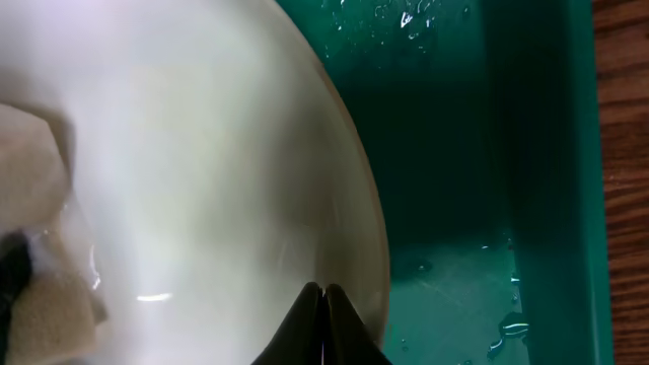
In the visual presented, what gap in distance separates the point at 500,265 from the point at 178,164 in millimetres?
99

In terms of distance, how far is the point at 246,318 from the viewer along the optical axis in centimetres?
11.2

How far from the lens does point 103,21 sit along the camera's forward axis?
0.091m

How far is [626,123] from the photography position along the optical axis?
77 millimetres

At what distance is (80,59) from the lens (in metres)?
0.096

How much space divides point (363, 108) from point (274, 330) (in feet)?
0.257

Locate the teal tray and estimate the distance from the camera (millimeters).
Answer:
[446,152], 86 millimeters

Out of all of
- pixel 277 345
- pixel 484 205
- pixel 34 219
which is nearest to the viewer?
pixel 277 345

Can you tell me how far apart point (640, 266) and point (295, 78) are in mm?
103

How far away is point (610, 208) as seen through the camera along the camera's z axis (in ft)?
0.271

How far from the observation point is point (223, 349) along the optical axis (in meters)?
0.117

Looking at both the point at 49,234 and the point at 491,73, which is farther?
the point at 49,234

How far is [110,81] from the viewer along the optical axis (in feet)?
0.319

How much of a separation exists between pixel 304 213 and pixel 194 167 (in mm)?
37

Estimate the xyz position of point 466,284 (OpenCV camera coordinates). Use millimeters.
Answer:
(42, 30, 95)

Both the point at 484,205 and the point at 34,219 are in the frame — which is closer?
the point at 484,205

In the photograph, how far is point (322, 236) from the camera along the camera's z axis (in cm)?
9.8

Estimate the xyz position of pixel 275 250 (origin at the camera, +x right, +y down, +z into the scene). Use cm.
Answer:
(-1.5, 2.2, 10.3)
